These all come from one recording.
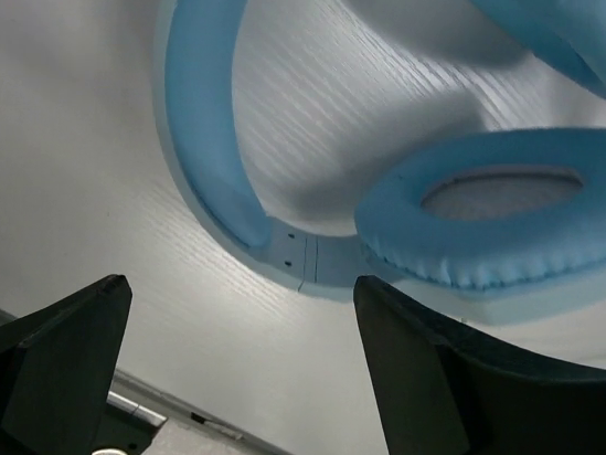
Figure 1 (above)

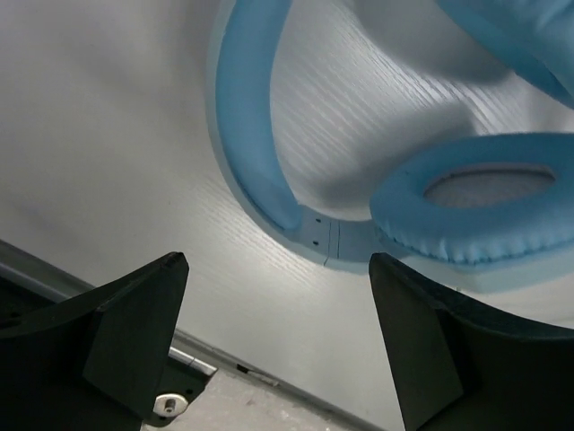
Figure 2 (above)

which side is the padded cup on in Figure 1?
right
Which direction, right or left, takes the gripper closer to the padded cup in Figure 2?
right
